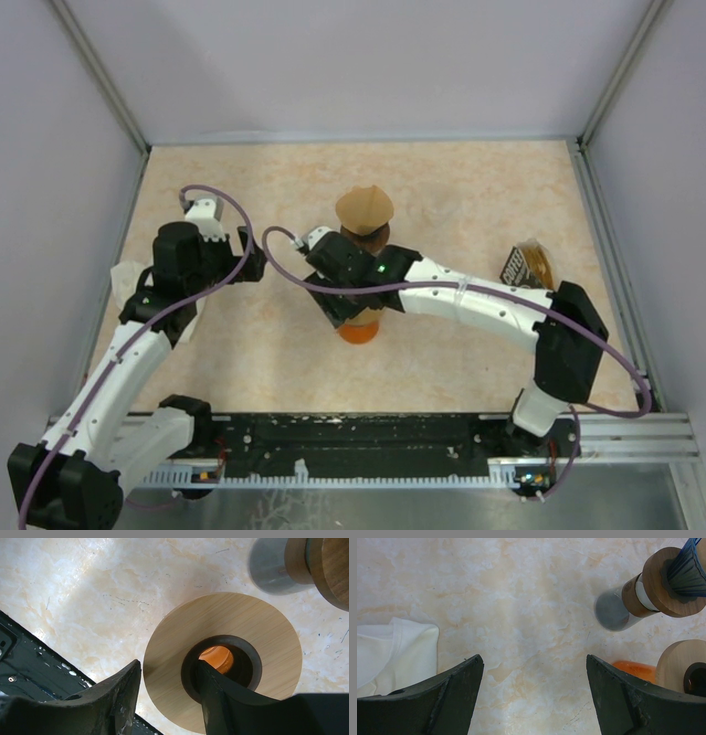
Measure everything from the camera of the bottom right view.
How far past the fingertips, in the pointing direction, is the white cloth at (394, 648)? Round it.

roughly 5 centimetres

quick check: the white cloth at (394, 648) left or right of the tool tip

left

